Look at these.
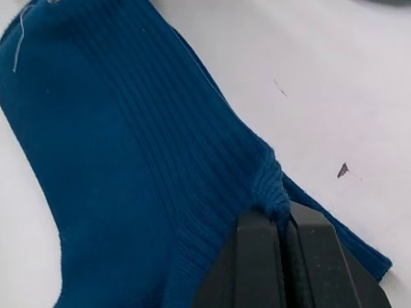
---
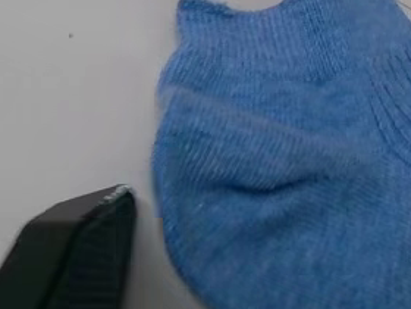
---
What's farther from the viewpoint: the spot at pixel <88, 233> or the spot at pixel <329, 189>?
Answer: For the spot at pixel <88, 233> versus the spot at pixel <329, 189>, the deeper object is the spot at pixel <329, 189>.
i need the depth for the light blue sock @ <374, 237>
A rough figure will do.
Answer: The z-distance from the camera to the light blue sock @ <374, 237> is 4 in.
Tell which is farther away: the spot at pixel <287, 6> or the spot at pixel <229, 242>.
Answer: Comparing how far the spot at pixel <287, 6> and the spot at pixel <229, 242> are from the camera, the farther is the spot at pixel <287, 6>.
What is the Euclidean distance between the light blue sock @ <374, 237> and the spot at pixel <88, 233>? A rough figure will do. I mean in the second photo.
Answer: The distance separating the light blue sock @ <374, 237> and the spot at pixel <88, 233> is roughly 2 in.
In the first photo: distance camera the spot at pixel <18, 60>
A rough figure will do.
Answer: The camera sees the spot at pixel <18, 60> at a depth of 7 in.
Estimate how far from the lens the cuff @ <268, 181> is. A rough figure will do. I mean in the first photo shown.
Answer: By my estimate, the cuff @ <268, 181> is 4 in from the camera.
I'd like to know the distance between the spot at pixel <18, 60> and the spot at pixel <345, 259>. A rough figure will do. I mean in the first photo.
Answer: The actual distance between the spot at pixel <18, 60> and the spot at pixel <345, 259> is close to 7 in.
